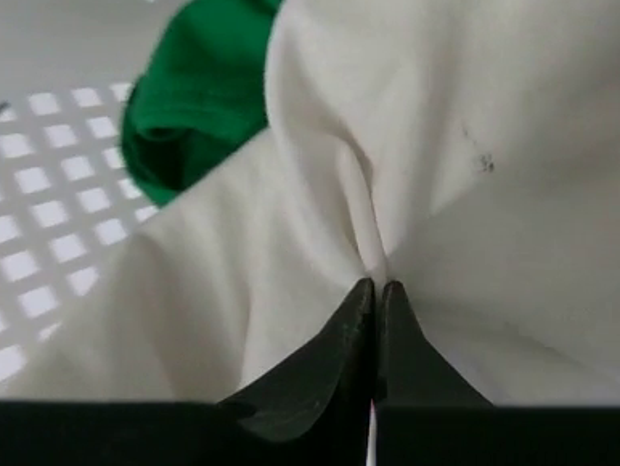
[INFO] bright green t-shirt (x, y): (222, 50)
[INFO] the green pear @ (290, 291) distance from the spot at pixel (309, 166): can't see any green pear
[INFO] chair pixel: not found
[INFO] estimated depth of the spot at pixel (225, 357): 164 mm
